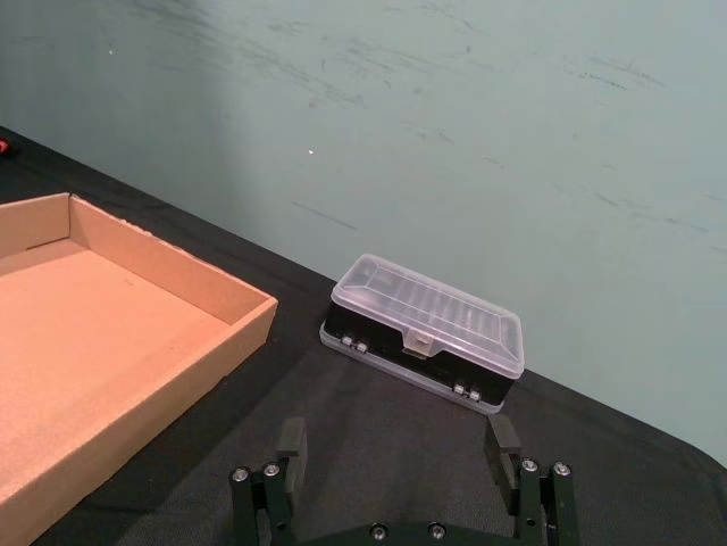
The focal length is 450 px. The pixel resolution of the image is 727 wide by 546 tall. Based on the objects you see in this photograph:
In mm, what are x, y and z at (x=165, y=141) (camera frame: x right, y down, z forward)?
(-353, -237, 797)

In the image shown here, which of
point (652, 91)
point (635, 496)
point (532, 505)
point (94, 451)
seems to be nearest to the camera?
point (532, 505)

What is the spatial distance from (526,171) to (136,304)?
0.51 metres

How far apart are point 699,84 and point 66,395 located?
679 mm

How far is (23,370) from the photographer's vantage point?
0.25m

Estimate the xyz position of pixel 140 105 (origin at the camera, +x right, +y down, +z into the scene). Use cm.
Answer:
(-39.4, -29.9, 78.8)

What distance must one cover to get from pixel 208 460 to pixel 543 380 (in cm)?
31.0

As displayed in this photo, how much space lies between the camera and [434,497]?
26.6 cm

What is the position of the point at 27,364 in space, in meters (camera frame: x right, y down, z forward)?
(-0.192, 0.052, 0.255)

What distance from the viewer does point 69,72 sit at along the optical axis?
32.19 inches

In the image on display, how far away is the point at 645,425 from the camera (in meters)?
0.41

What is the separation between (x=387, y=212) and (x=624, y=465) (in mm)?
461

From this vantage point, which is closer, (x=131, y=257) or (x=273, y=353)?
(x=273, y=353)

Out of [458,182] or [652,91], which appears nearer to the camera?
[652,91]

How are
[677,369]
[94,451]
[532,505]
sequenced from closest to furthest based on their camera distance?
[532,505] < [94,451] < [677,369]

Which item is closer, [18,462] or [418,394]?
[18,462]

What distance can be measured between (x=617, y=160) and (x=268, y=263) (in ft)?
1.50

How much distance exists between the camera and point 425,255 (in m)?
0.70

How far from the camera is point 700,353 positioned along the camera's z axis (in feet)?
2.01

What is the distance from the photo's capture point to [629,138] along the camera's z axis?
55.5 centimetres

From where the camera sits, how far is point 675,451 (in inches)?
15.24

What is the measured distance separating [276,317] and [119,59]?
668 mm

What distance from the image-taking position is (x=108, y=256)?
364 millimetres
